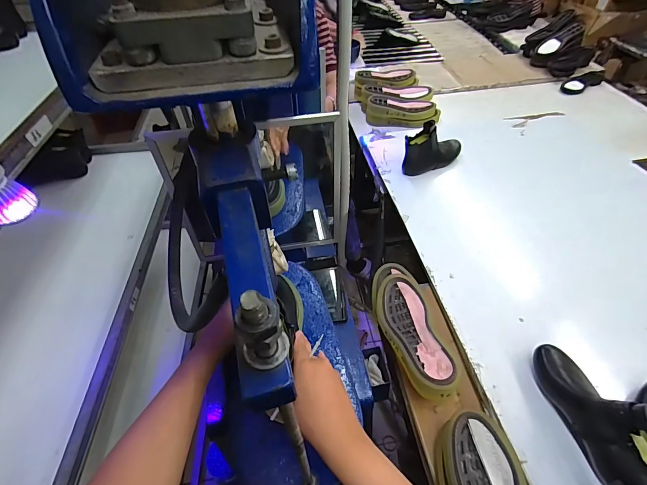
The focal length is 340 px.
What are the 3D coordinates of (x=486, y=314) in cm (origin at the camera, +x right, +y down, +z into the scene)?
(34.8, 15.5, 73.7)

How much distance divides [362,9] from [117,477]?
2.425 meters

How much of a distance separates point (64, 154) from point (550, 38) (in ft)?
6.567

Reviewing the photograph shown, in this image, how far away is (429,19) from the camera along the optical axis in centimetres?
215.1

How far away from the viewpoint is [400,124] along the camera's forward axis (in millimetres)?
1332

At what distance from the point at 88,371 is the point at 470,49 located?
2.084 m

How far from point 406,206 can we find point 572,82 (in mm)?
1116

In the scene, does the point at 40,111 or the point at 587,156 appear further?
the point at 587,156

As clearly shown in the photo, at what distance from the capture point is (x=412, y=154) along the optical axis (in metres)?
1.022

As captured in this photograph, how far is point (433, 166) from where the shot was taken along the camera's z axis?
1.066 meters

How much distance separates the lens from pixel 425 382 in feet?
1.970

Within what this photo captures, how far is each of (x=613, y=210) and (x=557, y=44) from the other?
93.6 cm

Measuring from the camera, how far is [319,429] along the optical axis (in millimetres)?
376

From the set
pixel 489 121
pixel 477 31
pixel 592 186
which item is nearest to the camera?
pixel 592 186

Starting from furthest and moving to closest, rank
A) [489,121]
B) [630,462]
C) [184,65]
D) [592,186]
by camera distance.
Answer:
[489,121] → [592,186] → [630,462] → [184,65]

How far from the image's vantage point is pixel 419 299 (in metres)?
0.729

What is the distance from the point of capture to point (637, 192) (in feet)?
3.332

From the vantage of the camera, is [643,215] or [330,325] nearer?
[330,325]

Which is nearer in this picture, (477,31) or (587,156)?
(587,156)

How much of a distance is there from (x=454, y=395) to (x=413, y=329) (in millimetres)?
145

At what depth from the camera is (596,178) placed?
43.08 inches

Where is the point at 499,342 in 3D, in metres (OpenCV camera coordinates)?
(0.357, 0.203, 0.697)

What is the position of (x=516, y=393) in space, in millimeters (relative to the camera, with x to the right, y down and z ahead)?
(351, 276, 627)
